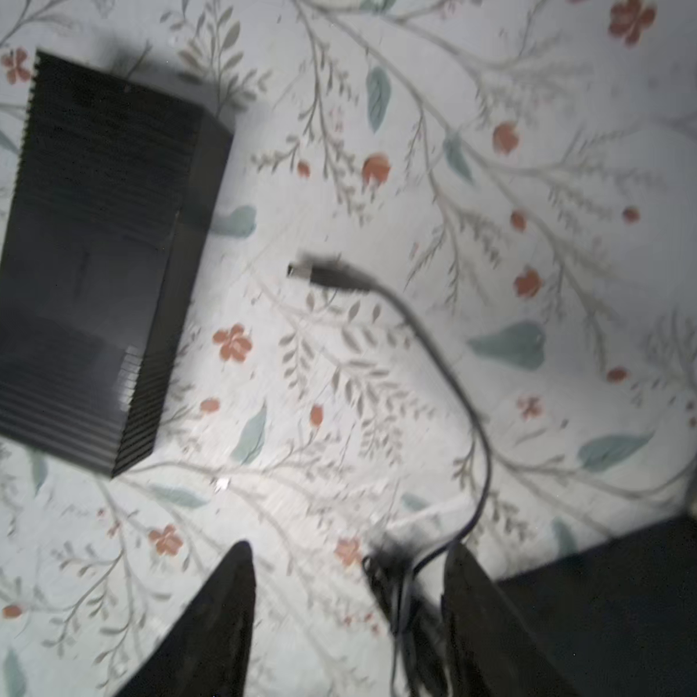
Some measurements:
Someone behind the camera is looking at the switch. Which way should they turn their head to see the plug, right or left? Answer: right
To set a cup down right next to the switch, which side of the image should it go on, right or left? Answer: left
